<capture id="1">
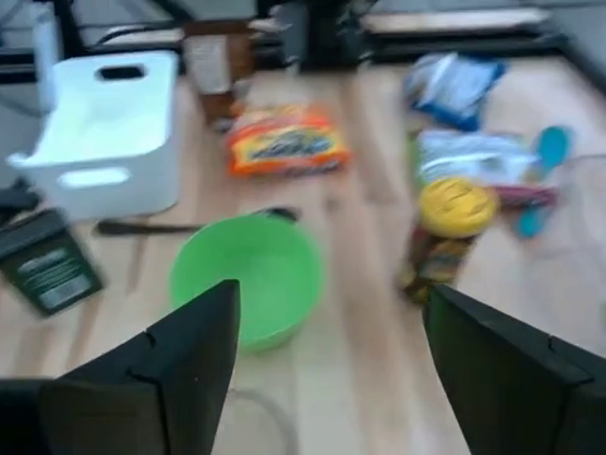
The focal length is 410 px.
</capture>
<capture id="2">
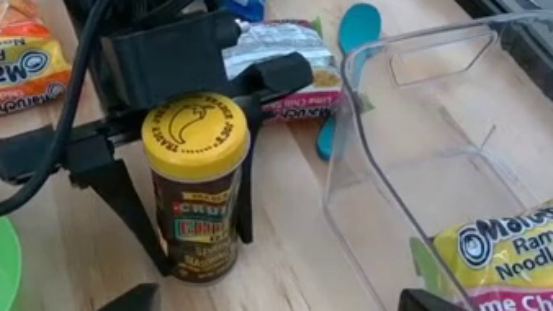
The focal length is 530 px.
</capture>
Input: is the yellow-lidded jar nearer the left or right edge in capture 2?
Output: Left.
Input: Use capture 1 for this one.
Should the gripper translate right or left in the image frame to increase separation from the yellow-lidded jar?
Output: Left.
